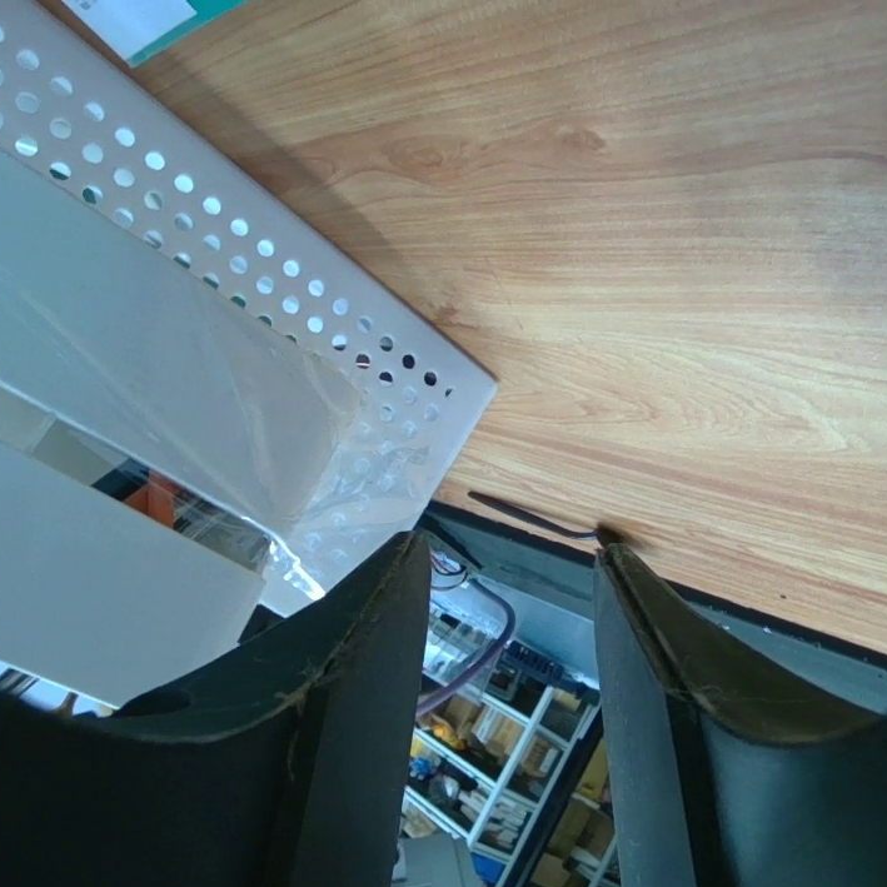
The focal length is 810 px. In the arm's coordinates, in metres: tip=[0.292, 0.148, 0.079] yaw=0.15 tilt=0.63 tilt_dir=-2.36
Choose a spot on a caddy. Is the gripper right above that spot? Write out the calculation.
Caddy: pixel (99, 283)
Going straight down, the gripper lands at: (669, 269)
Gap right in the picture: about -0.117 m
Gap up in the picture: about -0.019 m
Picture right, in the arm's axes = (cos(yaw), sin(yaw)) = (cos(0.15), sin(0.15)) = (0.989, 0.149)
Picture up, in the arm's axes = (-sin(yaw), cos(yaw)) = (-0.149, 0.989)
Move = gap right * picture right + gap up * picture up = -0.117 * (0.989, 0.149) + (-0.019) * (-0.149, 0.989) = (-0.113, -0.036) m
New position = tip + move = (0.292, 0.148) + (-0.113, -0.036) = (0.179, 0.112) m
Length of the move = sqrt((-0.113)^2 + (-0.036)^2) = 0.119 m
Lined up (within 0.02 m)? 0.119 >= 0.02, so no
